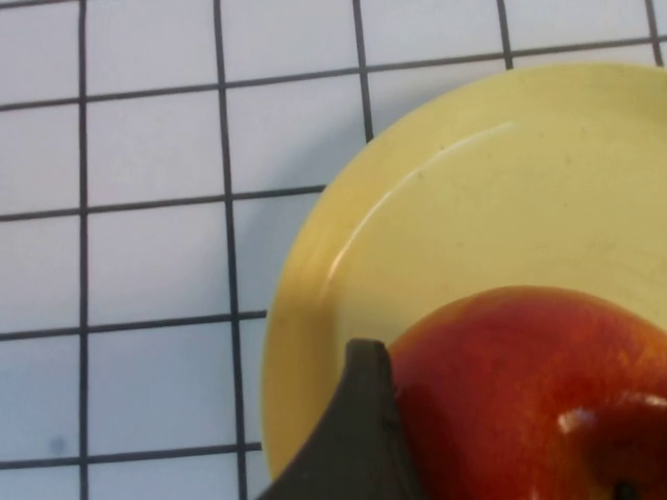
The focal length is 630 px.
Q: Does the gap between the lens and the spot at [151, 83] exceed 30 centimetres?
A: no
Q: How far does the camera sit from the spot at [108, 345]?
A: 20.5 centimetres
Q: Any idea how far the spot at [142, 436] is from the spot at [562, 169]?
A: 15.6 centimetres
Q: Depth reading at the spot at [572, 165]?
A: 20.0 centimetres
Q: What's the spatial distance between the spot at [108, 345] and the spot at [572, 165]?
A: 15.9 centimetres
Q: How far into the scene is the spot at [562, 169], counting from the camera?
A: 20.0 centimetres
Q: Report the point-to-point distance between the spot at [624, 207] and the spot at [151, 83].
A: 16.4 centimetres
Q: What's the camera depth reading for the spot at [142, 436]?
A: 19.8 centimetres
